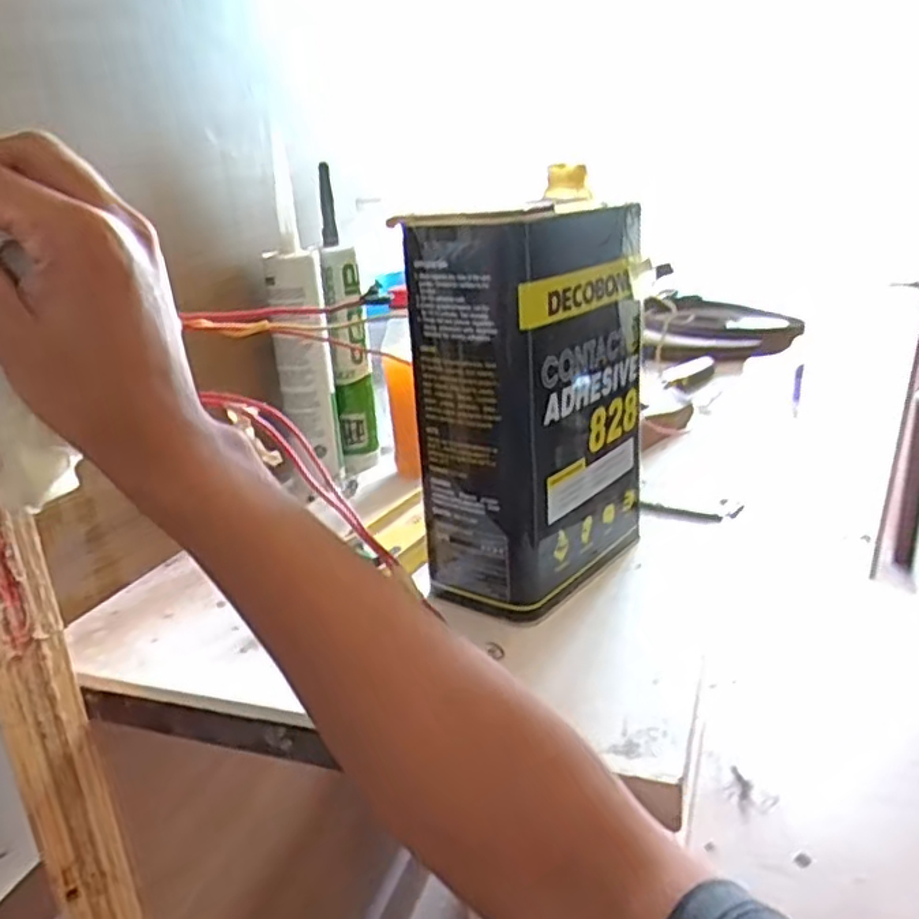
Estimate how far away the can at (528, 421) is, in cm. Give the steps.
Edge pixels: (483, 211), (534, 620)
Real size ≈ 27.2 cm
Size in pixels = √((534 - 483)² + (620 - 211)²) = 412 px
Focal length ≈ 800 px
Distance from the camera = focal length × real size / size in pixels = 800 × 27.2 / 412 = 52.8 cm
